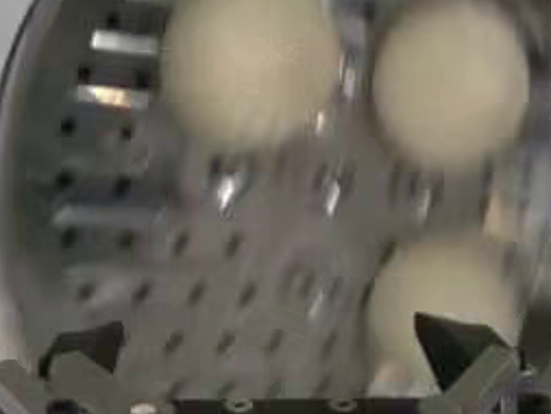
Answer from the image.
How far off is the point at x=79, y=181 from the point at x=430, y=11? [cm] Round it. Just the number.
18
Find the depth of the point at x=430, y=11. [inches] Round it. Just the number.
13
